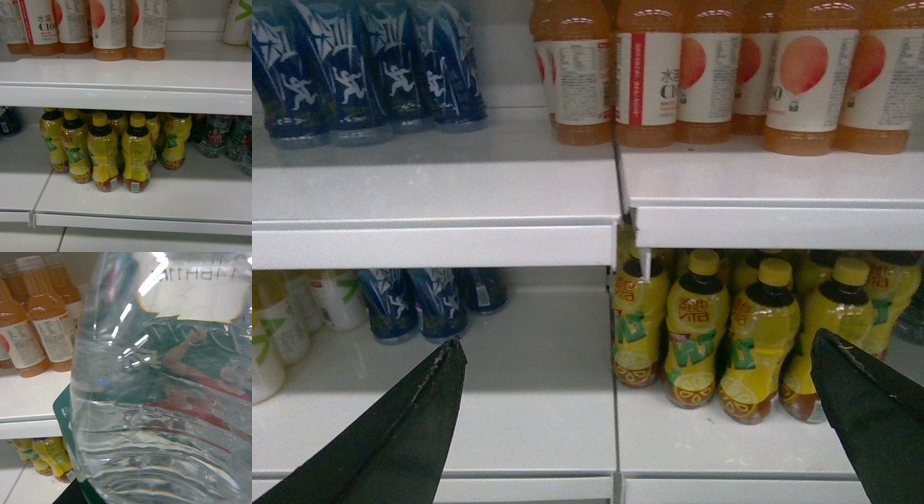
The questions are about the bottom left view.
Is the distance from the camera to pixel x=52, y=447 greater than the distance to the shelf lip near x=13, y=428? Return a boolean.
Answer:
true
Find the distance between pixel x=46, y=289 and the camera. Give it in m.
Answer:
0.375 m
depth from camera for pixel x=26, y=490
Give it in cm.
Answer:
57.4 cm
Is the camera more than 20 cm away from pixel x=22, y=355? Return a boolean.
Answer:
true
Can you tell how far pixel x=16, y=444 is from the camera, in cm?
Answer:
52.0 cm
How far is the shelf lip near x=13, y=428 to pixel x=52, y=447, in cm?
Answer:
17.2 cm
